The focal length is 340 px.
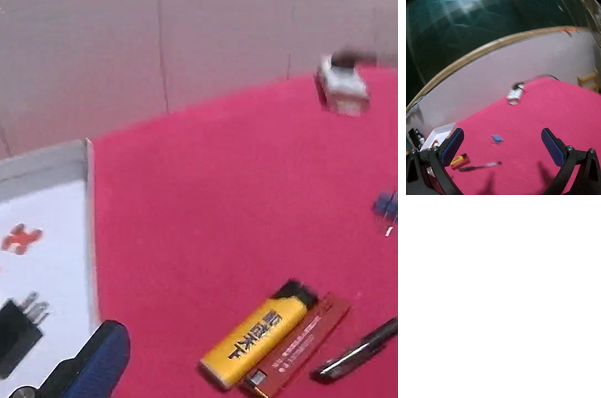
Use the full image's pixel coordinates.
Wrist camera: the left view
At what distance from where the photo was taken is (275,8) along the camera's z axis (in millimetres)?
394

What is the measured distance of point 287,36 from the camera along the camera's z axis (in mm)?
429

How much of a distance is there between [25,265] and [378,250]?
0.885 ft

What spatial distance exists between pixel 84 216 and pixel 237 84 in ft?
0.89

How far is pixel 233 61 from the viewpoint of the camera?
41.6cm

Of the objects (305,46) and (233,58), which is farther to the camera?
(305,46)

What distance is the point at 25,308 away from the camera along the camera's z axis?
0.684 ft

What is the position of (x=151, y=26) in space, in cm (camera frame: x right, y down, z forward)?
(-6.0, -18.8, 33.9)

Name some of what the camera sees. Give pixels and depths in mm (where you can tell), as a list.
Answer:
- dark pen (389, 325): 168 mm
- small white adapter (343, 91): 380 mm
- red lighter (300, 348): 164 mm
- yellow lighter (256, 343): 170 mm
- small blue clip (393, 206): 244 mm
- white tray (89, 215)

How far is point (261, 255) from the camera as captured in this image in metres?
0.23

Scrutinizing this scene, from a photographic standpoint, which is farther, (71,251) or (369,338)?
(71,251)

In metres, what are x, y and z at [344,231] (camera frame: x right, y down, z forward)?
(0.110, 0.024, 0.240)

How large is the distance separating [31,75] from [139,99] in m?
0.13

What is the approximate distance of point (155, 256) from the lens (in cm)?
24.0

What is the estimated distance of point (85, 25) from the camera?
303 mm

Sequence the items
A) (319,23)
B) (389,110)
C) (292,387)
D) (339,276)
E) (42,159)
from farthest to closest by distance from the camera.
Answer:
(319,23)
(389,110)
(42,159)
(339,276)
(292,387)

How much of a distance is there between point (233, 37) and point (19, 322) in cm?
37.8

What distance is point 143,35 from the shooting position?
34.0cm
